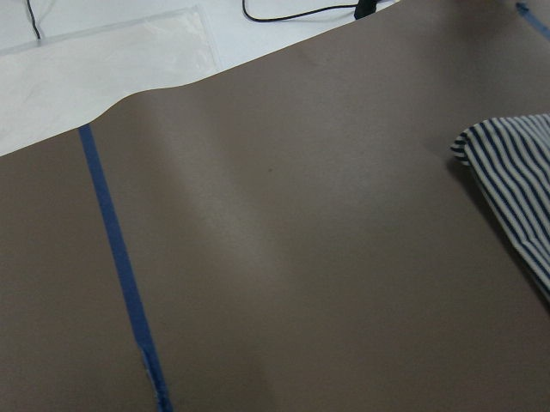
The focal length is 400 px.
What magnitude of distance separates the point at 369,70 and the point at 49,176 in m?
0.276

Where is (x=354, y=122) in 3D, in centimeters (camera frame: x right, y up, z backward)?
(6.3, 6.9, -31.8)

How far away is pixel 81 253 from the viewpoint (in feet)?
0.914

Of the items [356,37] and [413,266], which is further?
[356,37]

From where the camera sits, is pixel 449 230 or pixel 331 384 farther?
pixel 449 230

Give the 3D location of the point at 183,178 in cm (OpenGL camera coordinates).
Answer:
(-7.0, 2.3, -30.3)

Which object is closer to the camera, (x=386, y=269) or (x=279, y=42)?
(x=386, y=269)

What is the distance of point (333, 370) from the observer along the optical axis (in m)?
0.232

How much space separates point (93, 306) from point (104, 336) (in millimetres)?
22

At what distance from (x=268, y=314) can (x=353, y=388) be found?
6.5cm

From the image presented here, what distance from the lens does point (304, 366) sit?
23.4cm

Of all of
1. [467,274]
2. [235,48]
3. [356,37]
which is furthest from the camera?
[235,48]

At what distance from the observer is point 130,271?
0.269 m

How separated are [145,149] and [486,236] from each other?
0.845ft

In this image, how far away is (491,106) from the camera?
317 millimetres

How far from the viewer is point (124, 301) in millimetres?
260

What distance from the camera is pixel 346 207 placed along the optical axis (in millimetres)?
282

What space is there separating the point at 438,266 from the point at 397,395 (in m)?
0.084

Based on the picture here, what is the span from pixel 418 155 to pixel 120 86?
0.382 metres

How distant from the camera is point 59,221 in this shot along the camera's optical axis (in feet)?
0.960

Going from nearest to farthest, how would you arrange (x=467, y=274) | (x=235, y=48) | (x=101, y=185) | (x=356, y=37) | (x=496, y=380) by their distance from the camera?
1. (x=496, y=380)
2. (x=467, y=274)
3. (x=101, y=185)
4. (x=356, y=37)
5. (x=235, y=48)

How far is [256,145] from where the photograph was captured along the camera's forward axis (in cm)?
31.3

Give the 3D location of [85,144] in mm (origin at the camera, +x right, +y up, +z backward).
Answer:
(-154, 52, -325)
